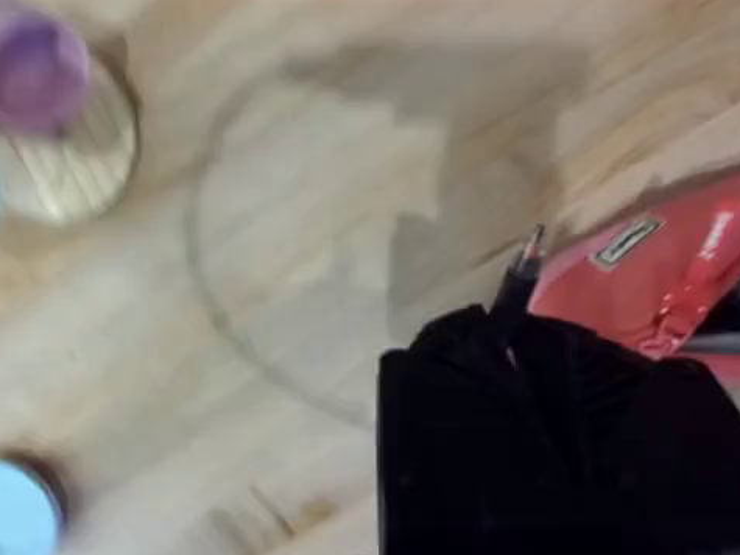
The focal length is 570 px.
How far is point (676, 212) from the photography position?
0.927 ft

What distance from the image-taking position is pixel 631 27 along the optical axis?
0.317 meters

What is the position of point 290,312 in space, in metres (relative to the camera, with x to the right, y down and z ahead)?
(-0.050, 0.022, 0.354)

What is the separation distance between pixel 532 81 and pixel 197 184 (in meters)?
0.205

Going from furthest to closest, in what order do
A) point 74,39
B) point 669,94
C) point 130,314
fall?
point 130,314
point 669,94
point 74,39

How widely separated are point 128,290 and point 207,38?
0.160 m

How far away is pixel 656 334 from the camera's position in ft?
0.822

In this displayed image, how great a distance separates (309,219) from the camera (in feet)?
1.128

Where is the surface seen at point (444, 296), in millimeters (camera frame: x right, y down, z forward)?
(46, 12, 347)

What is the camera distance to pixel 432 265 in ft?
1.131

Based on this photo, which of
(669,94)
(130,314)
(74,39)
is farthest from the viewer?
(130,314)

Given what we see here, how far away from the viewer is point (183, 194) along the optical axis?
34.5cm

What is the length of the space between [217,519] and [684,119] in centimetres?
38.2

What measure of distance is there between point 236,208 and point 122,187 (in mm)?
68

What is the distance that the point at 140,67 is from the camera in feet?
1.094

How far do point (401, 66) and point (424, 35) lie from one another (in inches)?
0.83

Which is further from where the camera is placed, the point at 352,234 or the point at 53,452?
the point at 53,452

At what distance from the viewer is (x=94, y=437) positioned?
374mm

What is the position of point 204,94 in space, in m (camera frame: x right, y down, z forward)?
(-0.097, -0.108, 0.334)

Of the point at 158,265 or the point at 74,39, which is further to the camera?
the point at 158,265

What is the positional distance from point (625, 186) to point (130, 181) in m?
0.295

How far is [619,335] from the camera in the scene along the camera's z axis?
263mm
